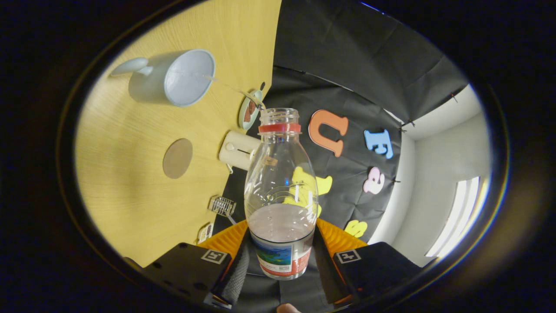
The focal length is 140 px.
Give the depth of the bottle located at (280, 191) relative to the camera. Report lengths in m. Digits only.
0.093

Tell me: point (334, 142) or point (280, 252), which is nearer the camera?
point (280, 252)

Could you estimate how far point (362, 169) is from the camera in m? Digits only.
1.029

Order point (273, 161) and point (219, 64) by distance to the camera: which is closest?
point (273, 161)

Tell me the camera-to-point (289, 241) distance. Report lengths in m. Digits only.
0.093

